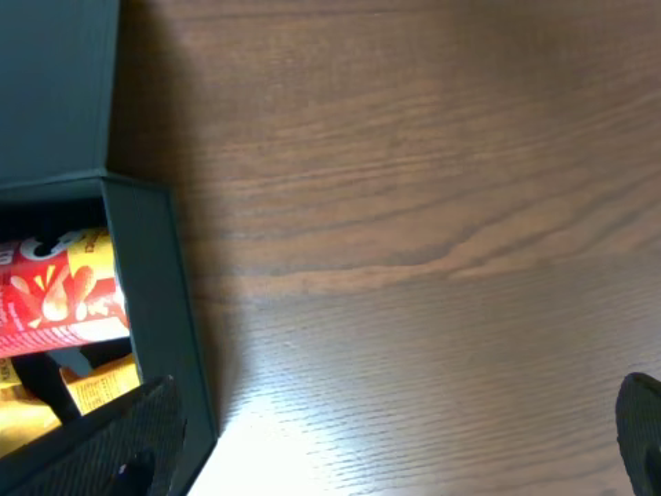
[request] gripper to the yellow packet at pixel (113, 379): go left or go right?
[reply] The answer is left.
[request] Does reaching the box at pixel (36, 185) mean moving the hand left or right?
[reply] Easy: left.
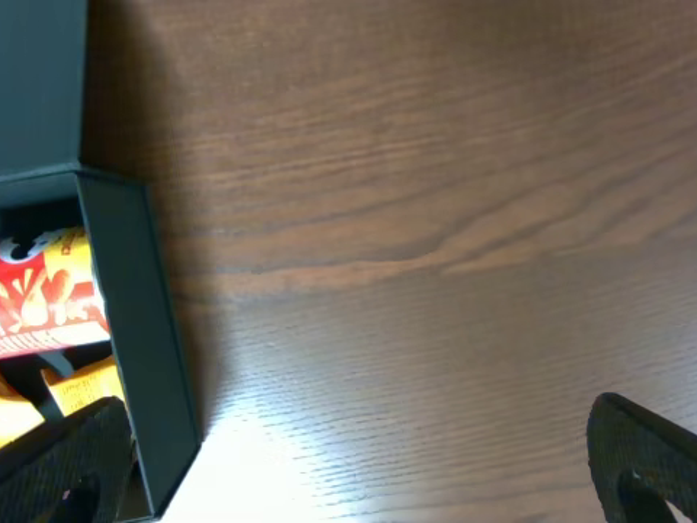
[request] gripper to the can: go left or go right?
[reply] The answer is left.
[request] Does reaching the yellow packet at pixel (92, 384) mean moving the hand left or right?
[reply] Easy: left.
